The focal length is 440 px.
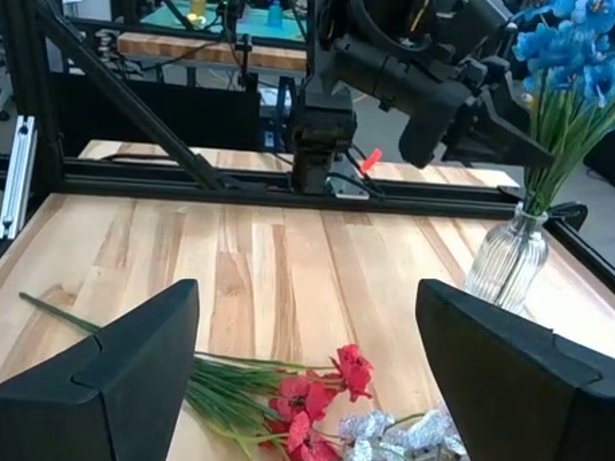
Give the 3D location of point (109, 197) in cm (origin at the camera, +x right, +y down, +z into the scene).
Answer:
(-27.3, -4.5, 58.0)

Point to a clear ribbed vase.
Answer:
(508, 263)

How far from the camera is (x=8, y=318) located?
0.381 m

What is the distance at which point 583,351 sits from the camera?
0.237 ft

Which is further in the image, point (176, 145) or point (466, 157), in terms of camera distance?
point (176, 145)

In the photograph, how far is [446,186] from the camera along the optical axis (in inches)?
28.32

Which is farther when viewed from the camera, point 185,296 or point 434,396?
point 434,396

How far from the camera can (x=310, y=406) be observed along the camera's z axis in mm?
317

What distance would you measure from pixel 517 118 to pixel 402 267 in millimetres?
220

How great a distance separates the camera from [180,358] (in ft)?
0.287

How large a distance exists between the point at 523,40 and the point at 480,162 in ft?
0.311

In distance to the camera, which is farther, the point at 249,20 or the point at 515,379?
the point at 249,20

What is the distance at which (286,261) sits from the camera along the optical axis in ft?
1.707

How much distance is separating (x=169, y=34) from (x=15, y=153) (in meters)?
1.193

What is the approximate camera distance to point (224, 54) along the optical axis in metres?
1.513

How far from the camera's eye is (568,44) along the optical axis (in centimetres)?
32.0

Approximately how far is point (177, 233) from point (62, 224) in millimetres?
141

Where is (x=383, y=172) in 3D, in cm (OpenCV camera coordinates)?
(13.0, -10.0, 75.8)
